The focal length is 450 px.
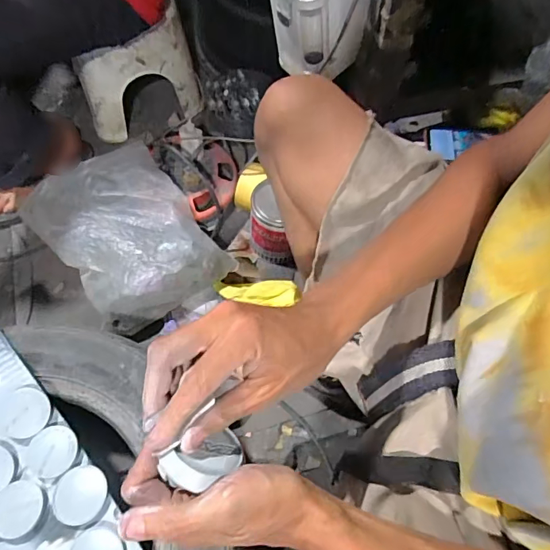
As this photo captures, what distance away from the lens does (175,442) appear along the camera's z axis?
0.291 metres

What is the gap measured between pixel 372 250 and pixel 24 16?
60.5 centimetres

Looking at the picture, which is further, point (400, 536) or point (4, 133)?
point (4, 133)

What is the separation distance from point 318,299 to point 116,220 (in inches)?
19.99

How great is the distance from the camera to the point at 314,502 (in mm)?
294

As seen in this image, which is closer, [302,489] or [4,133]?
[302,489]

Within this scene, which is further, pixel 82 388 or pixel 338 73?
pixel 338 73

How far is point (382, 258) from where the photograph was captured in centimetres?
36.8

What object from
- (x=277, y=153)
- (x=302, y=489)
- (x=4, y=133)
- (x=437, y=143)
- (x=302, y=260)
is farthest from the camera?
(x=437, y=143)

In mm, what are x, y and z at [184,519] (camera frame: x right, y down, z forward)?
(-53, 143, 262)

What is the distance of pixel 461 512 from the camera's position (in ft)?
1.165

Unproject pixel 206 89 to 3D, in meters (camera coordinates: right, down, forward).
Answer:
(-0.139, -0.374, 0.908)

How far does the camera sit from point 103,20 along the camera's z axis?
0.709 m

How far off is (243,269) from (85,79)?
1.619 ft

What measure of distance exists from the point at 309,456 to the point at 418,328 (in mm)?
355

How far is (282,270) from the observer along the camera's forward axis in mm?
849

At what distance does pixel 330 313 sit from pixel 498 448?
14.0 cm

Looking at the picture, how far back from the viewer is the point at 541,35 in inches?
44.04

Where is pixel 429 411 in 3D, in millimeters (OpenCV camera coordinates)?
(126, 111, 368)

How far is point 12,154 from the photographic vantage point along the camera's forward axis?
0.722m

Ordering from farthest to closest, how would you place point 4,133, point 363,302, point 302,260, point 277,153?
point 4,133, point 302,260, point 277,153, point 363,302

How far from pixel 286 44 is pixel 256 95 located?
34.2 centimetres

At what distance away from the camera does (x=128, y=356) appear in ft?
1.948
